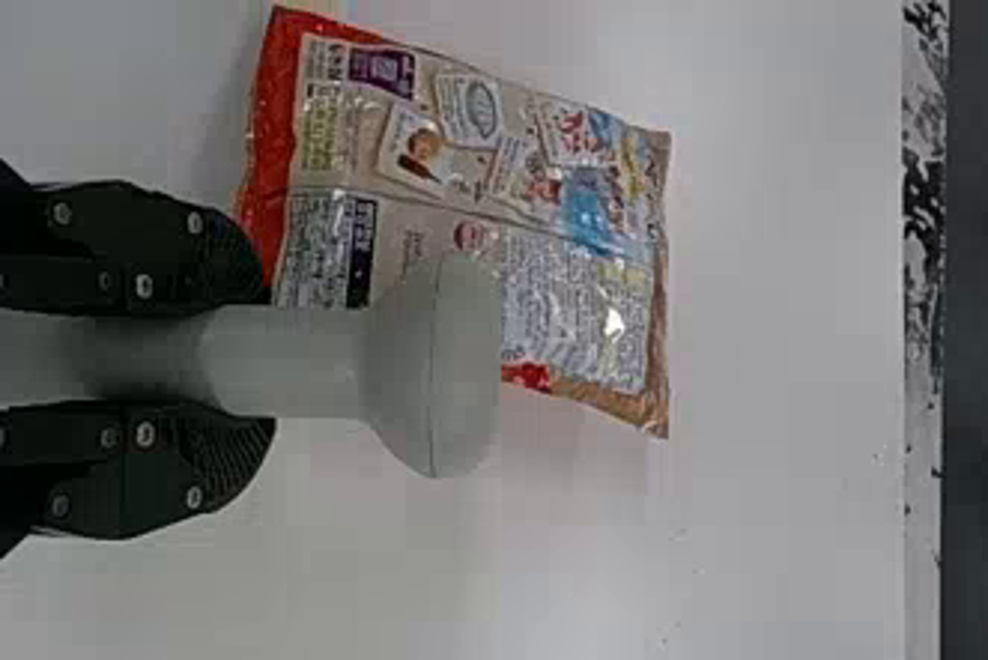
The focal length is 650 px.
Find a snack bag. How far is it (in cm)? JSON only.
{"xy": [419, 159], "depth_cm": 27.4}
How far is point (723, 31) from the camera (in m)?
0.43
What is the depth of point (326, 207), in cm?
25.4
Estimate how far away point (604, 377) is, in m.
0.29
